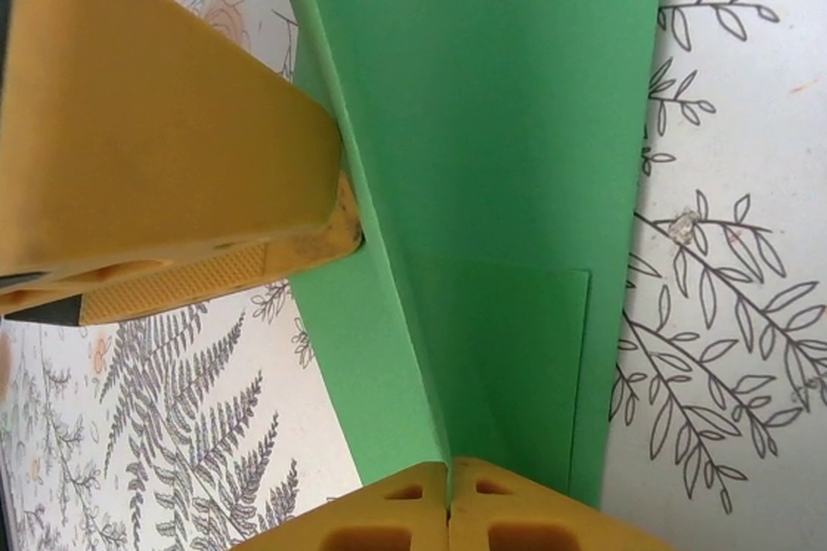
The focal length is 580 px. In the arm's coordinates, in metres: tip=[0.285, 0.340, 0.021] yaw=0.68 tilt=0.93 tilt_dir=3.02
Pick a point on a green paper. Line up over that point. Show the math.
Green paper: pixel (482, 59)
Where the gripper would land: (477, 485)
Error right in the image ≈ 0.006 m
Error up in the image ≈ 0.074 m
Image right, in the arm's axes = (cos(yaw), sin(yaw)) = (cos(0.68), sin(0.68)) = (0.778, 0.629)
Image up, in the arm's axes = (-sin(yaw), cos(yaw)) = (-0.629, 0.778)
Move = error right · image right + error up · image up = 0.006 · (0.778, 0.629) + 0.074 · (-0.629, 0.778) = (-0.042, 0.061) m
Goal = tip + move = (0.285, 0.340) + (-0.042, 0.061) = (0.243, 0.401) m
Length of the move = √((-0.042)² + 0.061²) = 0.074 m
Lined up before moving (within 0.02 m)? 0.074 ≥ 0.02, so no
